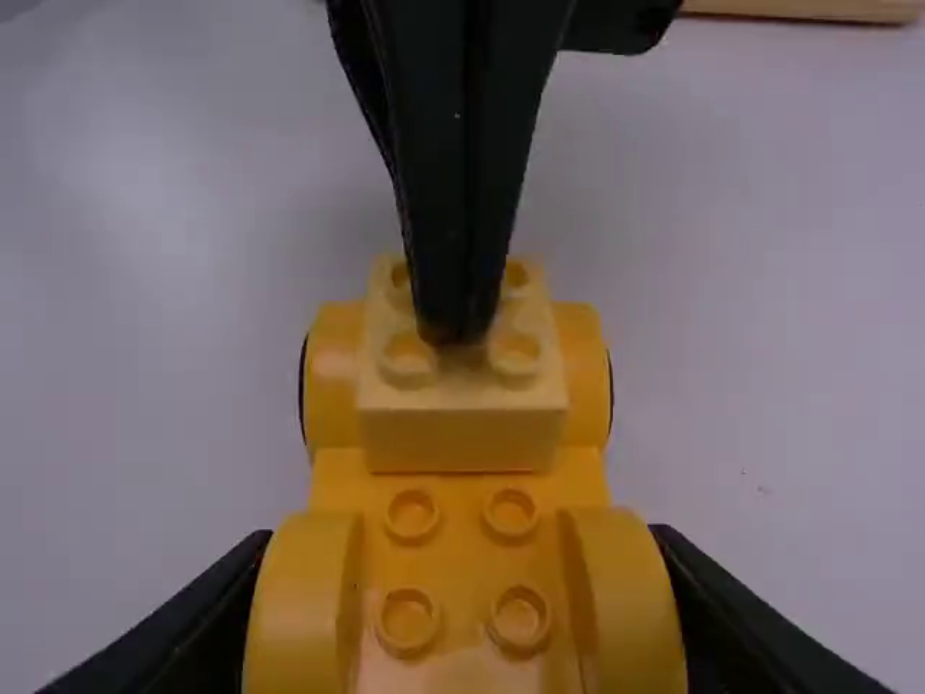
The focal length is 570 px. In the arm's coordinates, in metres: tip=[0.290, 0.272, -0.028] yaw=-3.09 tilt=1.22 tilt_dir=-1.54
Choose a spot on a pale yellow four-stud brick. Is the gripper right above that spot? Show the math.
Pale yellow four-stud brick: pixel (463, 427)
Spot straight below the gripper: (468, 561)
Error right in the picture ~ -0.001 m
Error up in the picture ~ 0.013 m
Picture right, in the arm's axes = (cos(yaw), sin(yaw)) = (cos(-3.09), sin(-3.09)) = (-0.999, -0.052)
Picture up, in the arm's axes = (-sin(yaw), cos(yaw)) = (0.052, -0.999)
Move = error right * picture right + error up * picture up = -0.001 * (-0.999, -0.052) + 0.013 * (0.052, -0.999) = (0.002, -0.013) m
Target = tip + move = (0.290, 0.272) + (0.002, -0.013) = (0.292, 0.259) m
Distance to move = sqrt(0.002**2 + (-0.013)**2) = 0.013 m
Lined up (within 0.02 m)? 0.013 < 0.02, so yes
